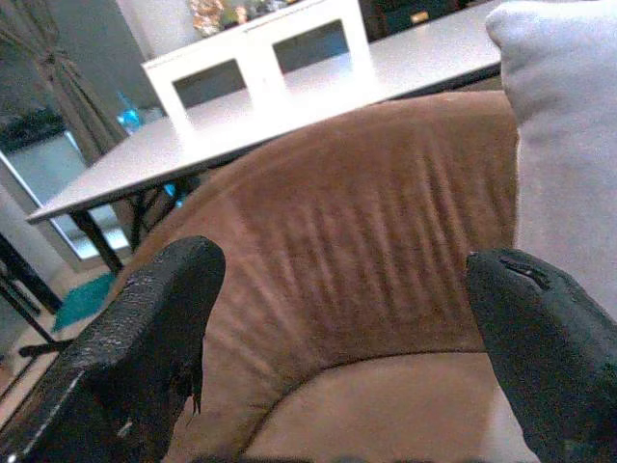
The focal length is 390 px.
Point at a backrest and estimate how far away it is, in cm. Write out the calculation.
Location: (348, 222)
Edge pixels: (277, 140), (368, 357)
Apparent size = sqrt((368 - 277)^2 + (357 - 140)^2) = 235 px
Actual size ≈ 38.3 cm
Depth = focal length * actual size / apparent size = 390 * 38.3 / 235 = 63.6 cm
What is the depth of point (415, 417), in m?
0.536
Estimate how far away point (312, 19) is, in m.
1.149
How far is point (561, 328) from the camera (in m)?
0.067
